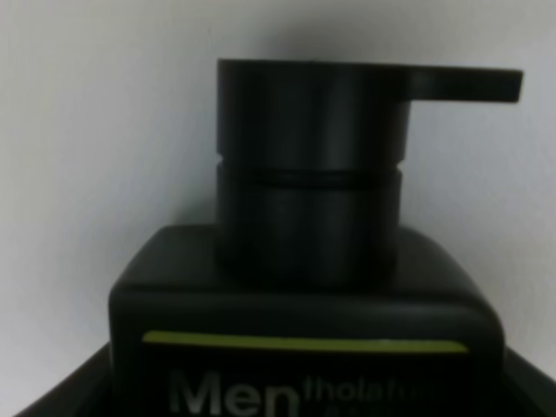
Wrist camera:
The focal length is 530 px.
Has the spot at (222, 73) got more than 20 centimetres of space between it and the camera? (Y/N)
N
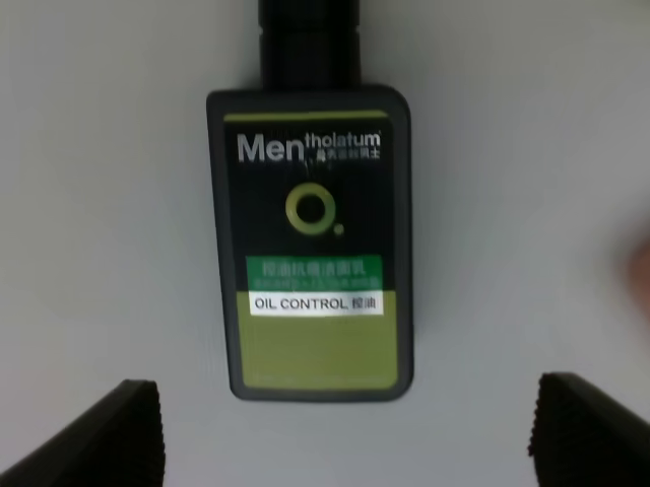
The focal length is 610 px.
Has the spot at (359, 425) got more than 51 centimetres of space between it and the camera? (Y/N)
N
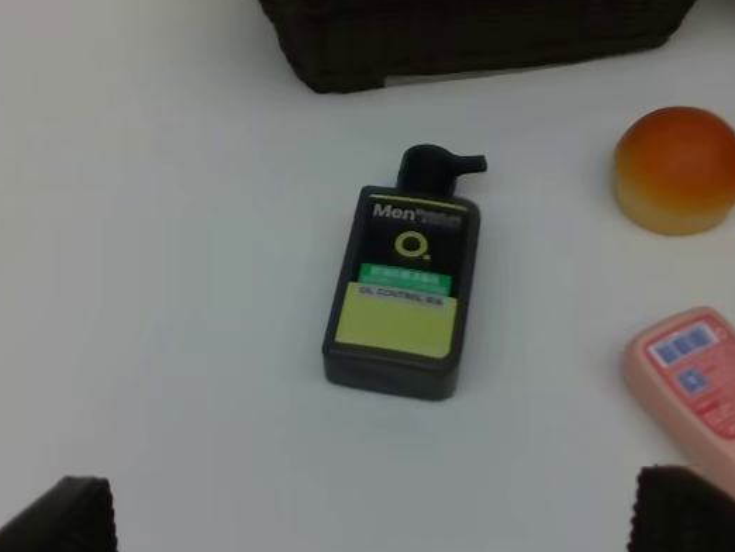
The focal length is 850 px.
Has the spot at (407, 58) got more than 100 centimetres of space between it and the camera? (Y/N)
N
